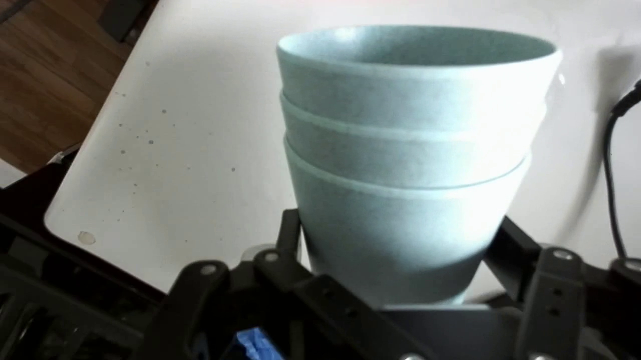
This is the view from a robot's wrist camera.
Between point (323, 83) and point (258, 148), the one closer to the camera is point (323, 83).
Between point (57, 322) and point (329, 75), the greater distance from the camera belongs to point (57, 322).
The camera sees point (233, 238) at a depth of 28.7 cm.
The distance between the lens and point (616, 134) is 24.3 cm.
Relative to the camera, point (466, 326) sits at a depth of 8.9 cm.
